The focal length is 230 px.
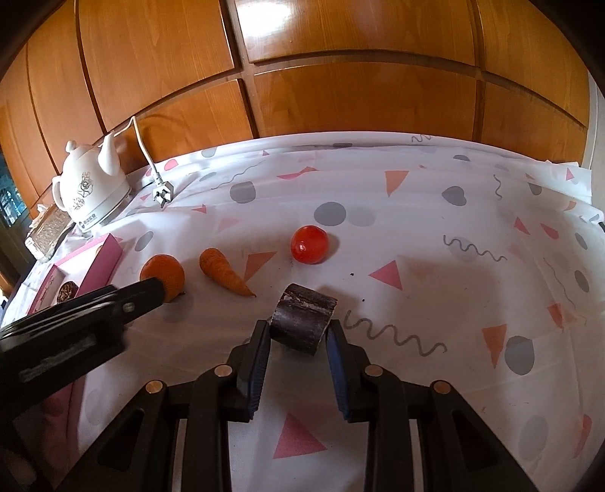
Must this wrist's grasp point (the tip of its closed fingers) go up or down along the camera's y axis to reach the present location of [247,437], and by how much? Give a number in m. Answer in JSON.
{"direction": "down", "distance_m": 0.055}

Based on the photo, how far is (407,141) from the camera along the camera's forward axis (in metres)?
0.29

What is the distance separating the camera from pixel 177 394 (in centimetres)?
6.6

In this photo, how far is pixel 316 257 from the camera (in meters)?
0.17

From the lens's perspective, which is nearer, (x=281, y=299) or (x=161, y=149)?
(x=281, y=299)

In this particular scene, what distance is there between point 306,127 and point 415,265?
0.29m

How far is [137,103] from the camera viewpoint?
29.7cm

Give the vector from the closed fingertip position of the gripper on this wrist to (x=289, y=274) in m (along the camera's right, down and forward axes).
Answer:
(-0.007, -0.028, 0.044)

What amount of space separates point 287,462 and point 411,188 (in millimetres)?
246

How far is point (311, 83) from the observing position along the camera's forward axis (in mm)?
273

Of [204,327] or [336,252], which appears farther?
[336,252]

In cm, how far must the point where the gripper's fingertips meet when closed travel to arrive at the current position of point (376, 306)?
5.3

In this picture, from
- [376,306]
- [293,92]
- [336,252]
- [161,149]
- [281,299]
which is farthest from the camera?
[161,149]

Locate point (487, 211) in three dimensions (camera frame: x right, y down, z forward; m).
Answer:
(0.201, -0.055, 0.181)

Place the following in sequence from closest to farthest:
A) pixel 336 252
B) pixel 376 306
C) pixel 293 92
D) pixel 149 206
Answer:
1. pixel 376 306
2. pixel 336 252
3. pixel 293 92
4. pixel 149 206

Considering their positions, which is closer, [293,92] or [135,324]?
[135,324]

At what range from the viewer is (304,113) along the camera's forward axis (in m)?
0.31

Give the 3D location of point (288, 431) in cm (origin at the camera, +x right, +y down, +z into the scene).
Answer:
(-0.4, 8.6, 9.7)

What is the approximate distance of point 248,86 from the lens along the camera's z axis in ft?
0.96

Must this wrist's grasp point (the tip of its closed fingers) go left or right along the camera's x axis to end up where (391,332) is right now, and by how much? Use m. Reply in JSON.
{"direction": "right", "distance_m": 0.056}

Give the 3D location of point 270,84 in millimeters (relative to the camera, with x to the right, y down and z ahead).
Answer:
(-41, -278, 282)

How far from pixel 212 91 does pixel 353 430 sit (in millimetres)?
458

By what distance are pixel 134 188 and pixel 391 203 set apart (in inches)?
19.18

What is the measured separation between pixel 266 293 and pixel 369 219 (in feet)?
0.38

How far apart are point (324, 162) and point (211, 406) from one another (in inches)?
11.76

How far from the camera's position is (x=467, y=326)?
118mm

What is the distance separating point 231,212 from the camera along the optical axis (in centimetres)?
24.1
